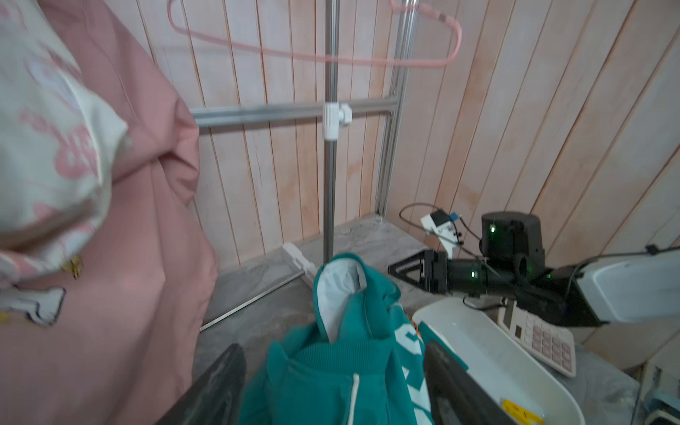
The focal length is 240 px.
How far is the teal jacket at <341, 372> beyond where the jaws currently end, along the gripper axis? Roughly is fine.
It's 8 centimetres.

